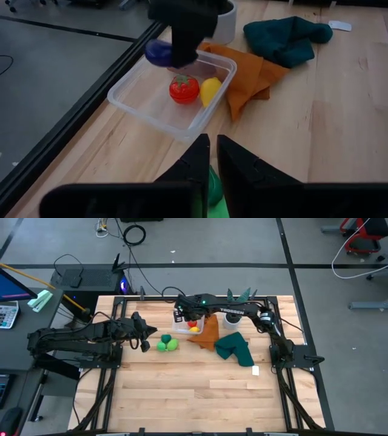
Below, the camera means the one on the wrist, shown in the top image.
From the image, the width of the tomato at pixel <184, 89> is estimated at five centimetres.
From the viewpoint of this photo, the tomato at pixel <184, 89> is thirty-three centimetres away.
